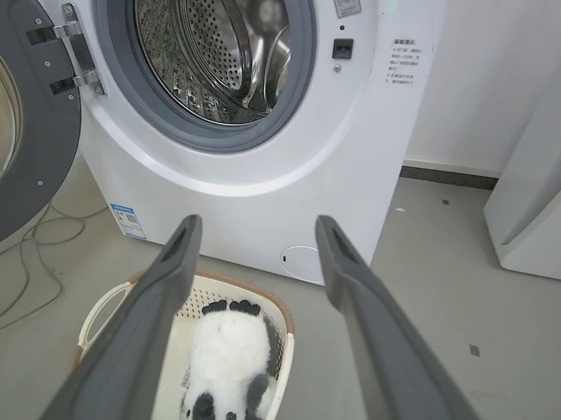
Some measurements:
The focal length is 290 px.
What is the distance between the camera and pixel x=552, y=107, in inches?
22.2in, roughly.
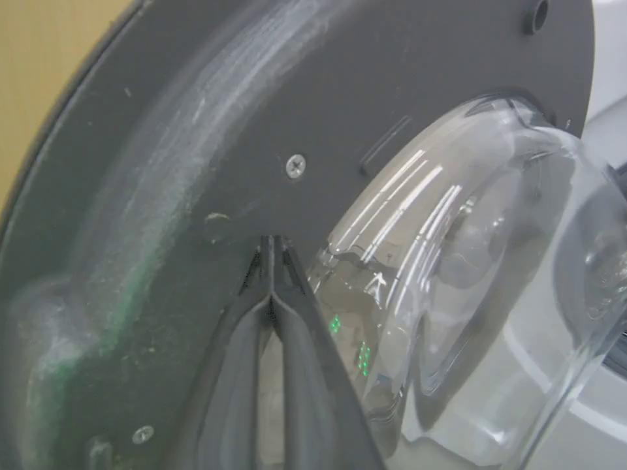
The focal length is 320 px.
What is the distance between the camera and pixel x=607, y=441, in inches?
17.9in, roughly.
